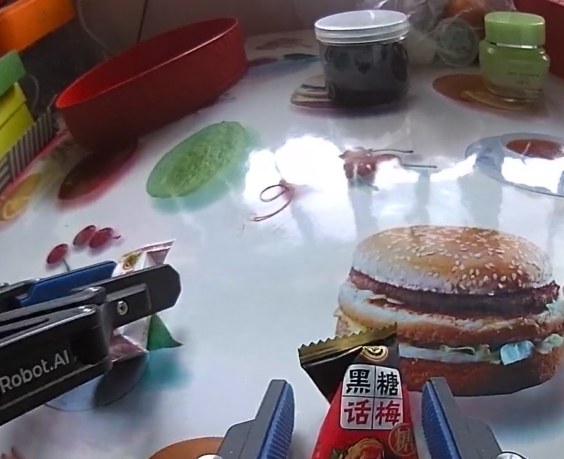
In this image, which is closer: the surface at (451, 96) or the red plum candy packet at (364, 443)? Reply in plain English.
Between the red plum candy packet at (364, 443) and the surface at (451, 96), the nearer to the camera turns out to be the red plum candy packet at (364, 443).
Estimate the distance from the camera to the surface at (109, 298). A rough figure will do. Reply in plain English.
The surface at (109, 298) appears at a camera distance of 13 centimetres.
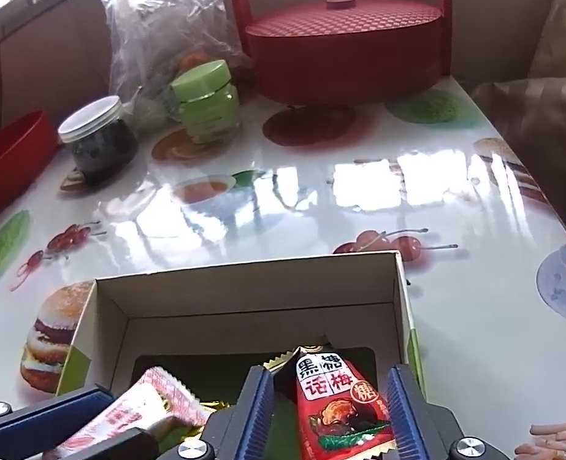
In this image, which is closer: the surface at (558, 230) or the surface at (463, 168)? Reply in plain English.
Between the surface at (463, 168) and the surface at (558, 230), the nearer to the camera turns out to be the surface at (558, 230).
Estimate the distance from the camera to the surface at (515, 360). A rough figure will do. Reply in plain English.
The surface at (515, 360) appears at a camera distance of 13 centimetres.
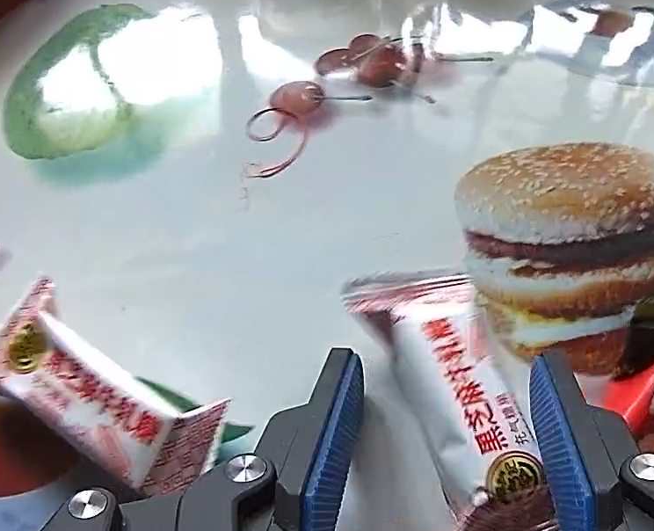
In this image, which is closer: the white-and-red snack bar at (464, 403) or the surface at (297, 367)? Reply in plain English.
Between the surface at (297, 367) and the white-and-red snack bar at (464, 403), the nearer to the camera turns out to be the white-and-red snack bar at (464, 403).
Estimate the distance from the camera to the surface at (607, 200). A rough figure will do. Reply in plain English.
The surface at (607, 200) appears at a camera distance of 16 centimetres.
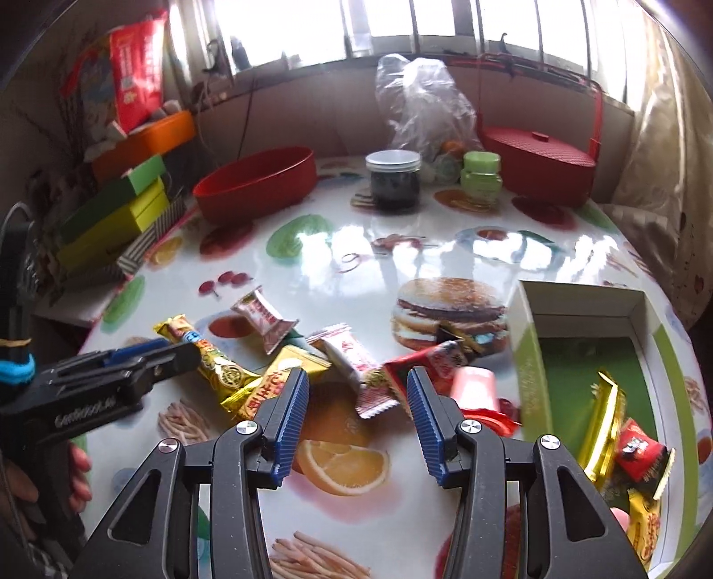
Estimate the distance from the camera to the green box at (530, 356). A rough figure will do. Reply in plain English.
The green box at (530, 356) appears at a camera distance of 14 centimetres.
